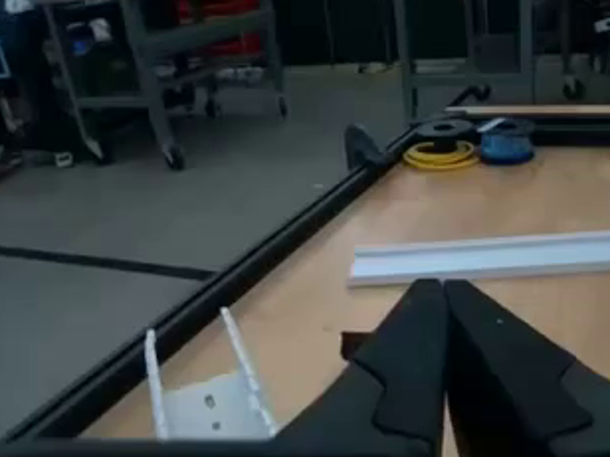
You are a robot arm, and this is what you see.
Looking at the surface at (133, 171) and the surface at (111, 301), the one further back is the surface at (133, 171).
Looking through the camera, the surface at (2, 285) is about 2.48 meters away.
From the viewpoint of this photo, the surface at (333, 121) is 3.78 meters away.
The surface at (111, 301) and the surface at (203, 365) sit about 1.86 meters from each other.
How much farther the surface at (133, 135) is than the surface at (203, 365) from the camera: 3.80 meters.
The depth at the surface at (226, 28) is 3.90 meters.
The distance from the surface at (133, 171) to the surface at (2, 285) is 1.18 meters.
